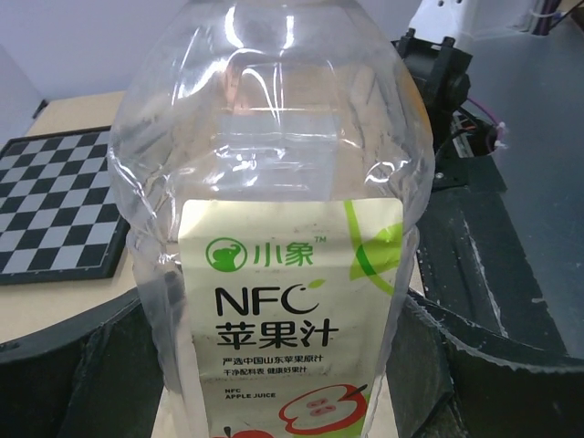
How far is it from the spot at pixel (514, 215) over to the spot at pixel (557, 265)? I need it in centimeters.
Approximately 7.1 cm.
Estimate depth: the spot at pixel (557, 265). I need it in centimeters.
Around 37.0 cm.
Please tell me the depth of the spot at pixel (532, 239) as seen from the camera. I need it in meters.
Somewhere near 0.392 m.
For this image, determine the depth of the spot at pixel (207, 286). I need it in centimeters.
The depth is 8.3 cm.
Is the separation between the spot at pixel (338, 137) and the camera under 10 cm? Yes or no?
yes
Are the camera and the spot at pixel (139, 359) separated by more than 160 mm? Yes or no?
no
